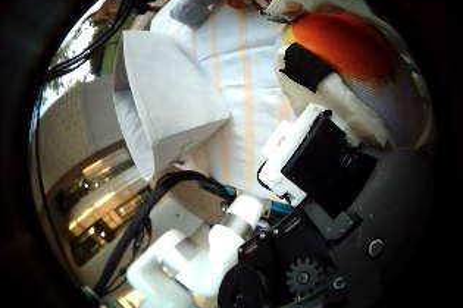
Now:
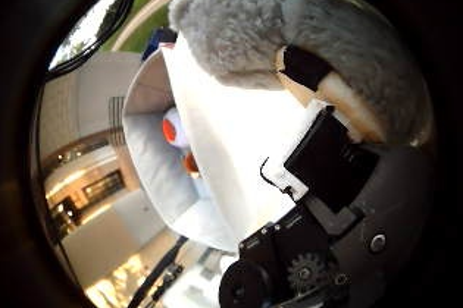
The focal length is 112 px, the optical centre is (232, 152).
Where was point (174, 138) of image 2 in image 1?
hidden
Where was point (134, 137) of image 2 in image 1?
[121, 103]
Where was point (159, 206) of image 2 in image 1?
[136, 157]
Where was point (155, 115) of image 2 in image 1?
hidden
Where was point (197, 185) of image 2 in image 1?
hidden
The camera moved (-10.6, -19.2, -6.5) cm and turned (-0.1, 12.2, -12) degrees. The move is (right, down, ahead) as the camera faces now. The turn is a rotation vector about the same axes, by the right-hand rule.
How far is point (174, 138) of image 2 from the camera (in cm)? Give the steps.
In image 1: hidden, so can't triangulate
Depth ≈ 26.6 cm
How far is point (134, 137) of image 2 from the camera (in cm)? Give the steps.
In image 1: (121, 103)
Lens distortion: too large to triangulate
Depth ≈ 22.7 cm
